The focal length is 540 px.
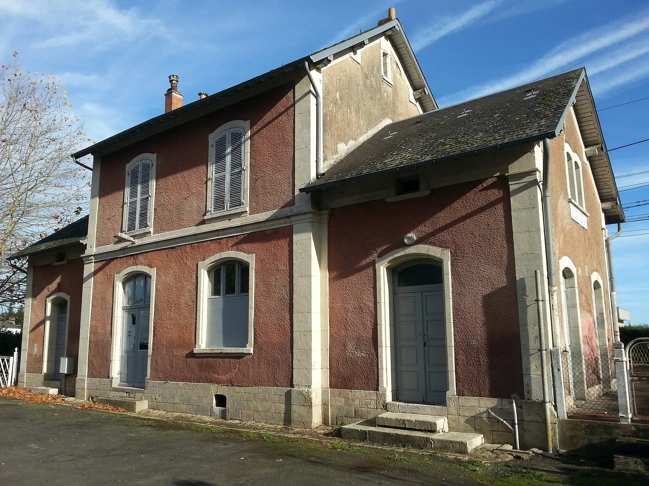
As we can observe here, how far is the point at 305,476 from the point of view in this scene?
618cm

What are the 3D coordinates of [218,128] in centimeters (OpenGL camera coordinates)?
(-231, 250, -1175)

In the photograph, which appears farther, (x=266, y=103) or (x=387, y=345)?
(x=266, y=103)

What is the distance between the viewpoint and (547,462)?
6.83m

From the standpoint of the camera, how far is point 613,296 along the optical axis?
44.5ft

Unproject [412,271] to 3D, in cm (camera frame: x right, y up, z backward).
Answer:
(153, -50, -934)

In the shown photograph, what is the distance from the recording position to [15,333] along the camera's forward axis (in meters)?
20.4

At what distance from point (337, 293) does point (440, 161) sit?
306cm

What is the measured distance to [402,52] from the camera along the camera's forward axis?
45.3 ft

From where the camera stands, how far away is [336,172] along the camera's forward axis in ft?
32.6

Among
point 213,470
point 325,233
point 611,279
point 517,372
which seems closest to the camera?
point 213,470

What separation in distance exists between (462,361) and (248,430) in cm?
382

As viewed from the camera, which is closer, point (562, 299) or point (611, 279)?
point (562, 299)

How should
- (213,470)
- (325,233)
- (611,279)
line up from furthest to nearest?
1. (611,279)
2. (325,233)
3. (213,470)

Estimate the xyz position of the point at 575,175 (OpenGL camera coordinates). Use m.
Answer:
(5.21, 1.41, -11.15)

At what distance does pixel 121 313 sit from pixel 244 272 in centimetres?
420

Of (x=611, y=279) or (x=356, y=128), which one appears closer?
(x=356, y=128)

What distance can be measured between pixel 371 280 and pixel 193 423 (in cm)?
436

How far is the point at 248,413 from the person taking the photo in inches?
400

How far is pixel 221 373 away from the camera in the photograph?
35.2 ft

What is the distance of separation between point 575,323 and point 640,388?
2.34 metres

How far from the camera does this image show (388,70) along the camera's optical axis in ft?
43.7

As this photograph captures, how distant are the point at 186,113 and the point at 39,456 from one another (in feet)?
25.0
